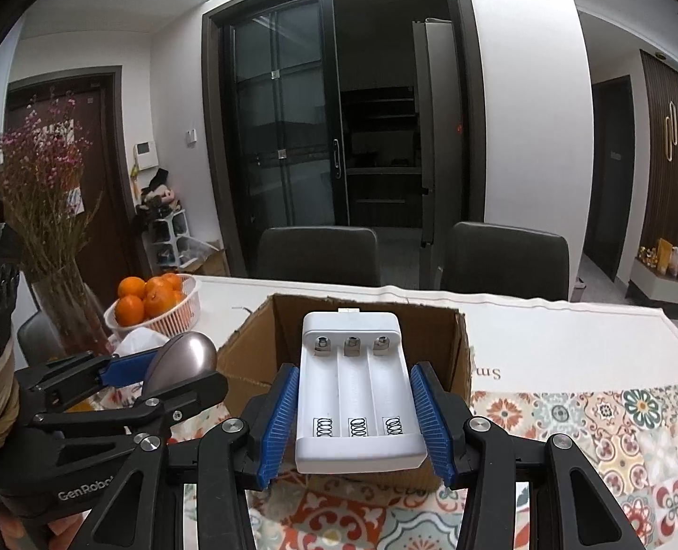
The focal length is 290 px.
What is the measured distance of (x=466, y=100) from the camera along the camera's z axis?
115.6cm

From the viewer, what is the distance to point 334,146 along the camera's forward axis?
1.445 meters

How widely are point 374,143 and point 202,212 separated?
7.330 ft

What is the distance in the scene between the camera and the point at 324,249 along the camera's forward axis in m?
0.775

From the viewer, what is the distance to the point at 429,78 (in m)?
1.251

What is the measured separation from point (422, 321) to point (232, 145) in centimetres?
175.3

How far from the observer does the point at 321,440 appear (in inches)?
3.27

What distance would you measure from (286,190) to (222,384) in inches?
64.76

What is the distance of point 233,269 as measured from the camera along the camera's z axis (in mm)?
1902

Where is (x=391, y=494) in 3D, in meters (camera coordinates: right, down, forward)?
(0.053, 0.232, 0.241)

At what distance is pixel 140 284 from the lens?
591 millimetres

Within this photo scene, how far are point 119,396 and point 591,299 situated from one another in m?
2.791

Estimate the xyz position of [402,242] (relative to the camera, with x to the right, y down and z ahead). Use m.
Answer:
(0.664, -0.344, 2.999)

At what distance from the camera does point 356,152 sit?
10.727 ft

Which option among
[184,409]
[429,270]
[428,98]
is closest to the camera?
[184,409]

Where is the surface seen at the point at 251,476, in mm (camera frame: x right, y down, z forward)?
(-23, 51, 59)

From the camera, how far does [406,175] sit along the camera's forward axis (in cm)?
311.8

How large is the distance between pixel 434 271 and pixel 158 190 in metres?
1.920

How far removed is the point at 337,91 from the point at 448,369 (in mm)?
1469

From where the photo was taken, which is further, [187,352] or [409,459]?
[187,352]

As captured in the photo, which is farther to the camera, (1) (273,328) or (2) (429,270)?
(2) (429,270)

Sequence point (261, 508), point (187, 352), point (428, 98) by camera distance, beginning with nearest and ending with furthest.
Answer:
point (187, 352), point (261, 508), point (428, 98)

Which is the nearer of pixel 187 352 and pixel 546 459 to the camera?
pixel 546 459
